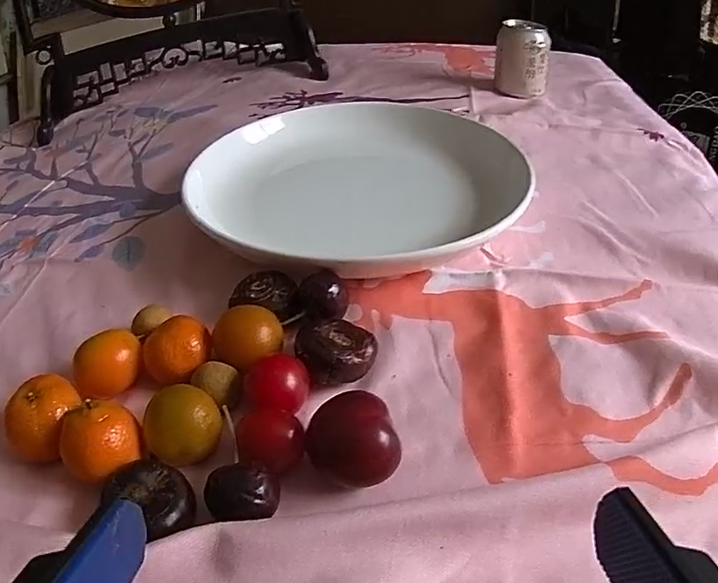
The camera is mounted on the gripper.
Not the pixel distance, the real one: how far is the spot at pixel (440, 553) from the spot at pixel (474, 104), in cm? Round it. Return JSON.
=> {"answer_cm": 50}
Based on this photo, what's the distance between the spot at pixel (291, 227) and the spot at pixel (377, 174), in cm? Round it. Return JSON.
=> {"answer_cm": 10}
depth from camera for the spot at pixel (31, 119)
(Unit: cm) Round it. Return JSON.
=> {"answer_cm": 66}
How much distance separates the camera from the spot at pixel (291, 227), in cm? Round it. Return JSON.
=> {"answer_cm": 37}
How far is the spot at pixel (31, 119) to the spot at pixel (28, 431), in cm? Round it. Return JSON.
=> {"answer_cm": 64}
Quick one: the spot at pixel (474, 104) or the spot at pixel (28, 431), which is farther out from the camera? Return JSON.
=> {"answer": "spot at pixel (474, 104)"}
Could you estimate how far the spot at pixel (134, 46) is from the camera, in cm? Round it. Return JSON.
=> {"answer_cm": 63}
Please tell me the depth of the spot at pixel (377, 174) as seen from the camera. (Unit: cm) Round it. Return JSON.
=> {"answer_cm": 43}
